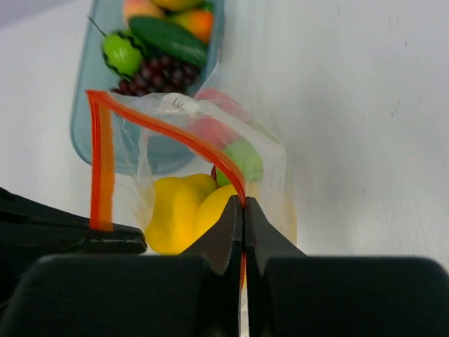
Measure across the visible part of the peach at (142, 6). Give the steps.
Actual size ≈ 5.6 cm
Edges: (123, 10), (154, 5)
Apparent size = sqrt((154 - 123)^2 + (10 - 5)^2) = 31 px
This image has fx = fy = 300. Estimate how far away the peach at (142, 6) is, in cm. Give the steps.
Depth = focal length * actual size / apparent size = 300 * 5.6 / 31 = 54.2 cm
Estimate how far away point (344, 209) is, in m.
0.447
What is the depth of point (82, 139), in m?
0.506
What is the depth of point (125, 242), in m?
0.193
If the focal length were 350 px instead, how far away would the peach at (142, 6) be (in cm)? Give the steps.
Depth = focal length * actual size / apparent size = 350 * 5.6 / 31 = 63.2 cm
